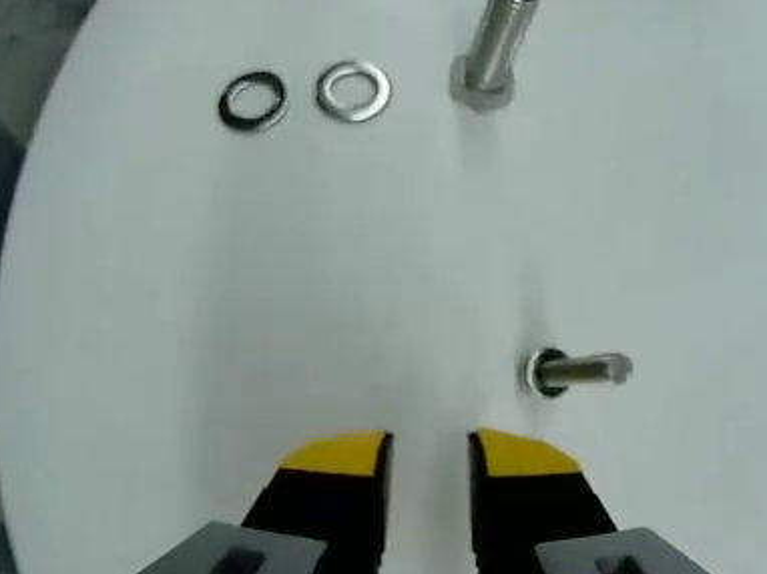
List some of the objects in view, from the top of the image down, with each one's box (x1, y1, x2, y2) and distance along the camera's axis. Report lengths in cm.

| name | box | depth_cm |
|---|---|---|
| silver flat washer | [315, 60, 392, 122] | 18.4 |
| black spring washer | [217, 70, 287, 132] | 18.2 |
| silver metal bolt | [526, 349, 632, 397] | 13.9 |

